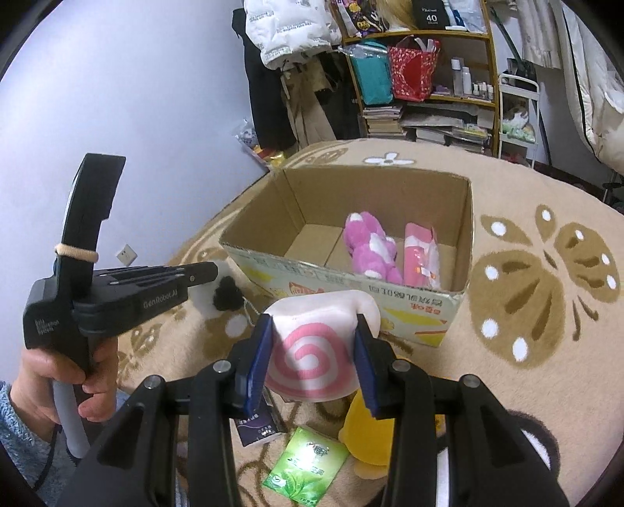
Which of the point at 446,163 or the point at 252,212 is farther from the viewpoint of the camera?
the point at 446,163

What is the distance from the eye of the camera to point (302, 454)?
159 mm

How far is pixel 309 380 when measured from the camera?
11.6cm

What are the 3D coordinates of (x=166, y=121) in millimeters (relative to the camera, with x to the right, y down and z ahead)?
(-698, -663, 866)

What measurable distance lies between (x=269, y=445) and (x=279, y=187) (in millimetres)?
319

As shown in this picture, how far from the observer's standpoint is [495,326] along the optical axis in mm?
201

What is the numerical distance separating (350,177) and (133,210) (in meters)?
1.111

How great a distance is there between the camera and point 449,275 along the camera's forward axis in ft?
0.839

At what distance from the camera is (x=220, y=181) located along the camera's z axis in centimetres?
122.5

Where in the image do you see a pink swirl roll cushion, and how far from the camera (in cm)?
[318, 347], 11.5 cm

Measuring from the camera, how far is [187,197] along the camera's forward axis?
43.81 inches

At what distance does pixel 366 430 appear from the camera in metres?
0.155

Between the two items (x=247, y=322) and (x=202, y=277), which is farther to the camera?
(x=247, y=322)

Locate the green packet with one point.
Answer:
[308,466]

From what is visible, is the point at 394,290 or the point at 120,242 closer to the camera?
the point at 394,290

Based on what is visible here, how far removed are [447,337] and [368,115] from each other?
3.714ft

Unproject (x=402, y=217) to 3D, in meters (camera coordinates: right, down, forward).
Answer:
(0.116, -0.052, 0.289)

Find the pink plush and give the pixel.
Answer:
(370, 249)

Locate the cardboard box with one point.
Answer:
(296,212)

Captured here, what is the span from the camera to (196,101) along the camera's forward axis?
3.025 feet

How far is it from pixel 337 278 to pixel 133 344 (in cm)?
40.3
